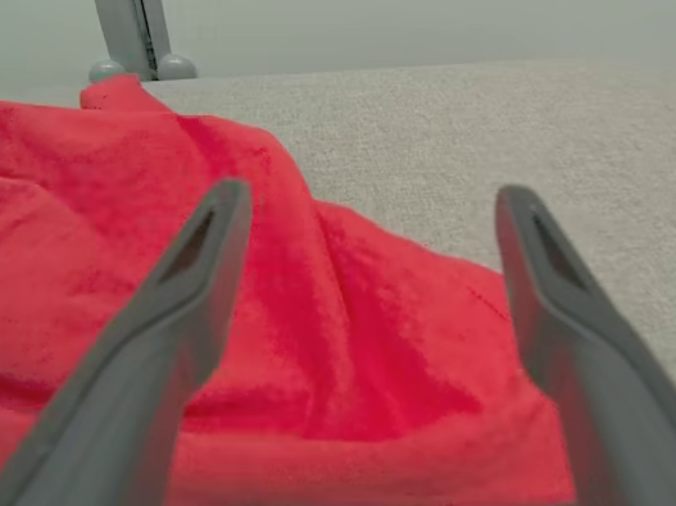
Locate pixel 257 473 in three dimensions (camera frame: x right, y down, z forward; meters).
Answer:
(-0.020, 0.056, 0.173)

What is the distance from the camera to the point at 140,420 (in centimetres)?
7.3

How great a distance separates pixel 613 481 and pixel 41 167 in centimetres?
22.3

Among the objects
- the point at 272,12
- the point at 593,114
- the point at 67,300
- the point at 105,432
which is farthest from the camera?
the point at 272,12

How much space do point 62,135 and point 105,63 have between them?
463 millimetres

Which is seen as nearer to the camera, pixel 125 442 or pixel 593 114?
pixel 125 442

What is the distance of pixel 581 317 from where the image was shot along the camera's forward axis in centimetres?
7.9

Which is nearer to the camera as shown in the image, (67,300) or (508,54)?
(67,300)

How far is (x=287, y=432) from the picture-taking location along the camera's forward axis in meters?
0.186

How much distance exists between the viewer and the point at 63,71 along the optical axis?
658 mm

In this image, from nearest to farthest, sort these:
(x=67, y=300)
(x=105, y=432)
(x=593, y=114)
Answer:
(x=105, y=432), (x=67, y=300), (x=593, y=114)

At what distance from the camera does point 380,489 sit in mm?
171

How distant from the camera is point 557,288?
0.083m

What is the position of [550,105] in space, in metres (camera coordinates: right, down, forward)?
(0.121, -0.084, 0.344)

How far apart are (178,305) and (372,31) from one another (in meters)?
0.617

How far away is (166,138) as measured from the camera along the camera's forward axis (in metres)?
0.246

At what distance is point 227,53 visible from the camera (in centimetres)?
66.4

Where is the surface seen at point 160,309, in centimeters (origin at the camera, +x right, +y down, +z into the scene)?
(-2.2, 0.7, 8.2)

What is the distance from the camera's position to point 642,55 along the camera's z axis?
26.37 inches

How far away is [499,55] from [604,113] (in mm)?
365

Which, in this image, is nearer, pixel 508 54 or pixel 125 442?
pixel 125 442

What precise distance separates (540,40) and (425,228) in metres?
0.492
